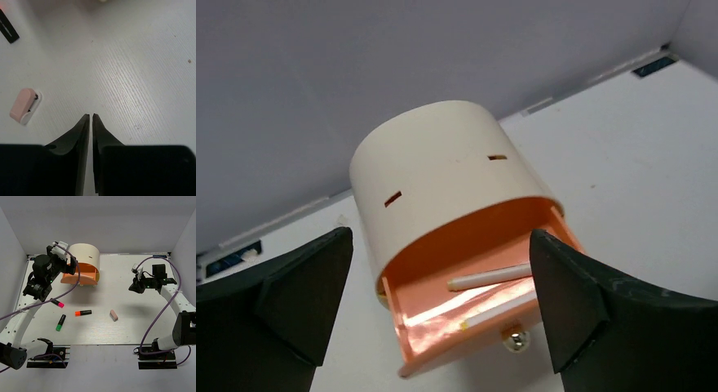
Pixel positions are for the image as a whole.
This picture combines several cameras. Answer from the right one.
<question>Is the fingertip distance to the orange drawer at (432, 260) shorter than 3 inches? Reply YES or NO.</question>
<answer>NO</answer>
